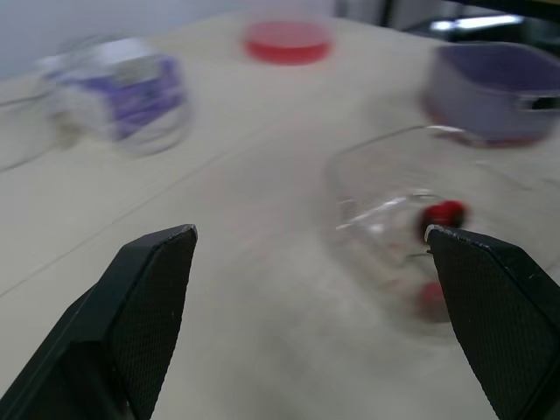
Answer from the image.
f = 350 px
depth of the point at (466, 238) -> 8.4cm
Say how much deeper the point at (410, 188) sits than the point at (406, 276). -> 7.9cm
Seen from the camera, which is farther off, the point at (419, 185) or the point at (521, 350)? -> the point at (419, 185)
